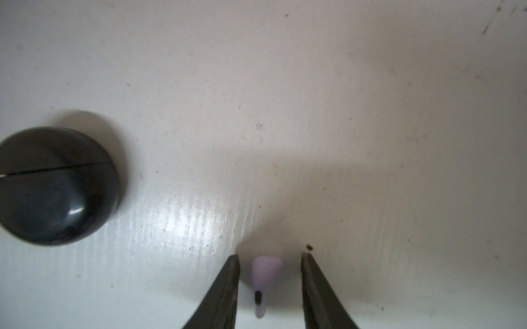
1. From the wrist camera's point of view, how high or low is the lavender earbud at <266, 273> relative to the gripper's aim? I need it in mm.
6 mm down
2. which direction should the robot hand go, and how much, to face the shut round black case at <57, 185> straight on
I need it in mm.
85 mm left; 45 mm up
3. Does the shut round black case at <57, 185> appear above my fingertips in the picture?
yes
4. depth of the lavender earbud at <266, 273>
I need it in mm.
96 mm
